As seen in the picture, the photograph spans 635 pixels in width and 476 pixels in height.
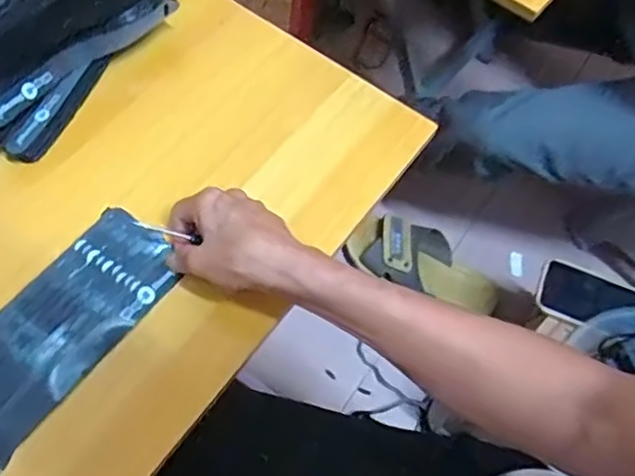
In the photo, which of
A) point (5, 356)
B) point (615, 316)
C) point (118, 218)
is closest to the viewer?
point (5, 356)

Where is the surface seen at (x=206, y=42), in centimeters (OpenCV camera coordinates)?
(-11.0, -19.5, 59.6)

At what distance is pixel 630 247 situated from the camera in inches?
40.34

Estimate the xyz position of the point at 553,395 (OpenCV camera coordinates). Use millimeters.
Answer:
(136, 91, 377)

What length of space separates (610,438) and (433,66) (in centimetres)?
102.9

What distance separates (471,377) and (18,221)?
38.8cm

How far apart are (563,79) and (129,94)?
96.7 cm

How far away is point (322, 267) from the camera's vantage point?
1.304 feet

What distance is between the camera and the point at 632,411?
1.189 feet

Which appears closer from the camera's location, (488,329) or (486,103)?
(488,329)

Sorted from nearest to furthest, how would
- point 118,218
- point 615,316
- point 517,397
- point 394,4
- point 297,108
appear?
point 517,397, point 118,218, point 297,108, point 615,316, point 394,4

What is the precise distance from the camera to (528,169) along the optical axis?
80.6 cm

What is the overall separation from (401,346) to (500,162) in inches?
18.97

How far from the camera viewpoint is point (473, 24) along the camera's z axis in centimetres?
119.0

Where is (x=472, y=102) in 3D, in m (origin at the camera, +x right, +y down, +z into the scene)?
(0.203, -0.181, 0.824)

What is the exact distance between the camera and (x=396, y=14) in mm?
1192

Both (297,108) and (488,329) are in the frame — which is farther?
(297,108)

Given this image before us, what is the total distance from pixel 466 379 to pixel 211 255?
0.584ft

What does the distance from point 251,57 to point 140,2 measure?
12.0 centimetres

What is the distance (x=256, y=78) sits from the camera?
60.3 cm

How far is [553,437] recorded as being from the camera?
377 mm

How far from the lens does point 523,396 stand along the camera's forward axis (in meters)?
0.38

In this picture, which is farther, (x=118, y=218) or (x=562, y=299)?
(x=562, y=299)
